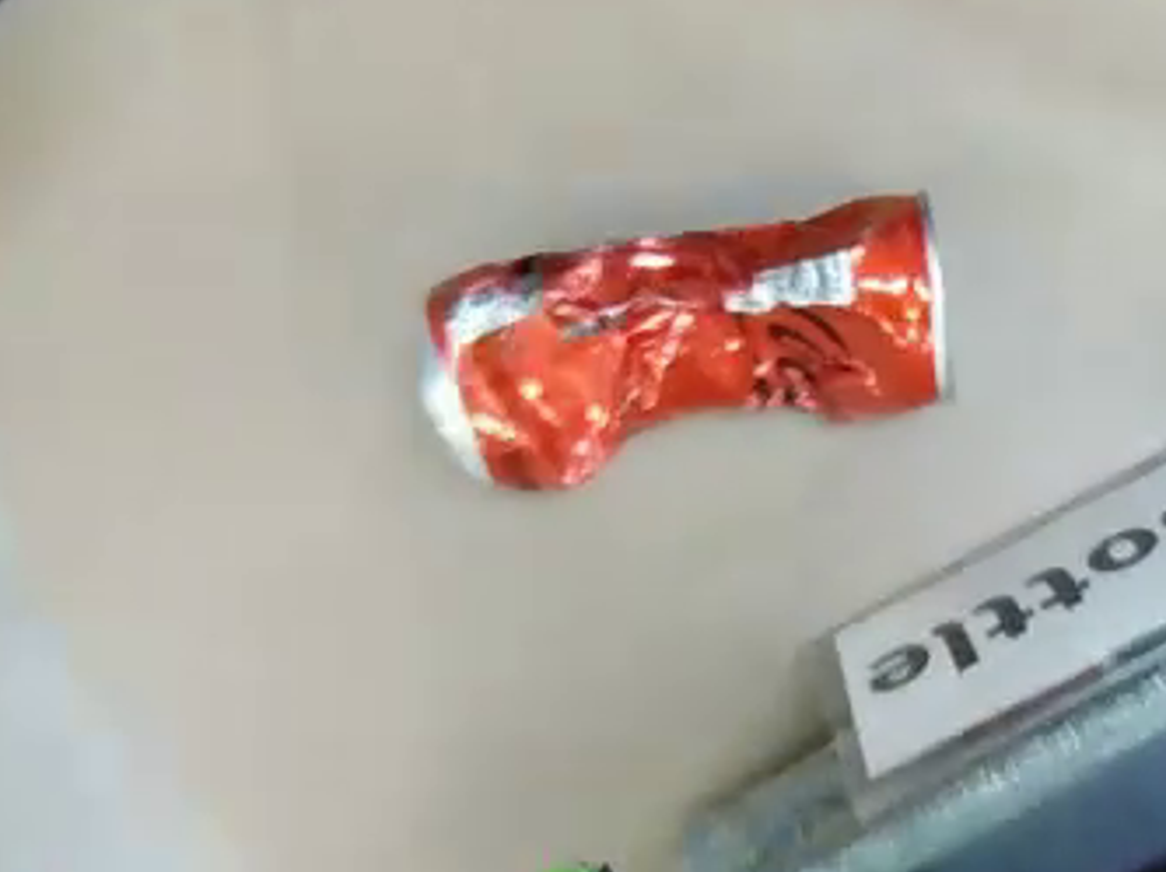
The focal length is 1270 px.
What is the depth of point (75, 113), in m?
0.34
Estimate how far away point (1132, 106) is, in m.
0.32
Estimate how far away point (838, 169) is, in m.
0.33
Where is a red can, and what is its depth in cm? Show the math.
Location: (688, 327)
Endpoints: (427, 393), (941, 303)
Span in the image = √((941 - 427)² + (393 - 303)²) = 522 px
Physical span ≈ 11.9 cm
Distance from the camera = focal length × physical span / span in the image = 1270 × 11.9 / 522 = 29.0 cm
